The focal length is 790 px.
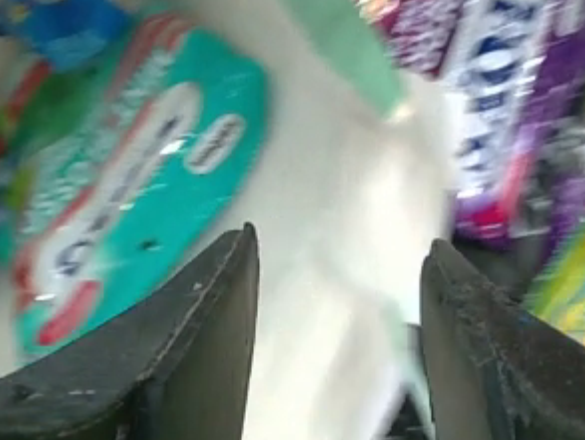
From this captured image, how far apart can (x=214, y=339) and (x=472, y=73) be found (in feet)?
0.701

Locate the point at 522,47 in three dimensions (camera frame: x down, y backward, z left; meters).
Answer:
(-0.066, -0.292, -0.088)

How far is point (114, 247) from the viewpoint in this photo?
26.7 centimetres

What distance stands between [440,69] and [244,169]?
0.092 meters

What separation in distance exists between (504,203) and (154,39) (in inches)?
5.46

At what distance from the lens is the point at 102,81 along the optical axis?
0.286 meters

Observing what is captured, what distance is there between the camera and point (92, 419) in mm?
65

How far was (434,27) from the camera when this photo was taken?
295 mm

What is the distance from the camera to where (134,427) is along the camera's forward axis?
72 mm

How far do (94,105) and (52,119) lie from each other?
22mm

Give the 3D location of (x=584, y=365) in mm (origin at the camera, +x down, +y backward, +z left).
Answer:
(16, -86, -32)

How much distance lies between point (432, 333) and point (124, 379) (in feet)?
0.205

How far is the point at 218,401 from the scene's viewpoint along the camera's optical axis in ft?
0.369

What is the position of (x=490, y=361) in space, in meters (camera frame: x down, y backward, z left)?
(0.016, -0.088, -0.022)

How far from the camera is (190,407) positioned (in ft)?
0.308

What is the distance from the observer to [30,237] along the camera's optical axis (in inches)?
11.32

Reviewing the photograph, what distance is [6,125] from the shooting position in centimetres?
31.3
